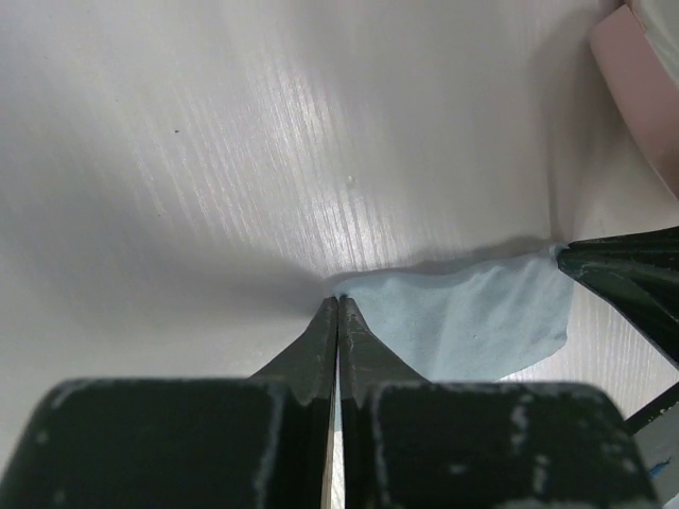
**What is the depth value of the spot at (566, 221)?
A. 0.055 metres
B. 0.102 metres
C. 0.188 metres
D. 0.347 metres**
C. 0.188 metres

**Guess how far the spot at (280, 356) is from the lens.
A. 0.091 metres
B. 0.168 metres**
A. 0.091 metres

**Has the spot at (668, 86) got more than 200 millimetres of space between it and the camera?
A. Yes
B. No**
B. No

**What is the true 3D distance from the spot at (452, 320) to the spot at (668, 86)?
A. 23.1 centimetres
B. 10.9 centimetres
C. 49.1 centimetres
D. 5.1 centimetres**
B. 10.9 centimetres

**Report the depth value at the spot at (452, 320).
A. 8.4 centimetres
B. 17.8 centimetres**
B. 17.8 centimetres

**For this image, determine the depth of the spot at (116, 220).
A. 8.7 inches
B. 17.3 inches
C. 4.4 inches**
C. 4.4 inches

